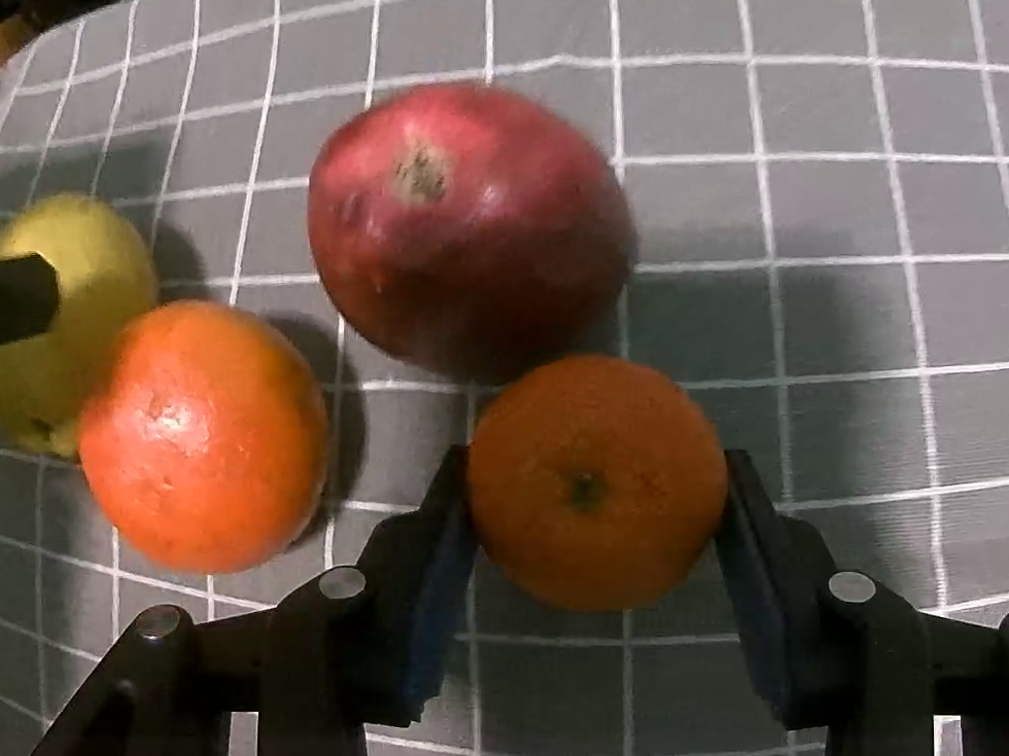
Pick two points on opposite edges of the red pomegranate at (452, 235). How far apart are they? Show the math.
True size ≈ 6.5 cm
Endpoints: (330, 297), (605, 160)
Apparent size = √((605 − 330)² + (297 − 160)²) = 307 px
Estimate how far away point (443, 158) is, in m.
0.116
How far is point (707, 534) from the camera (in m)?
0.094
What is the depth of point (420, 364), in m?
0.135
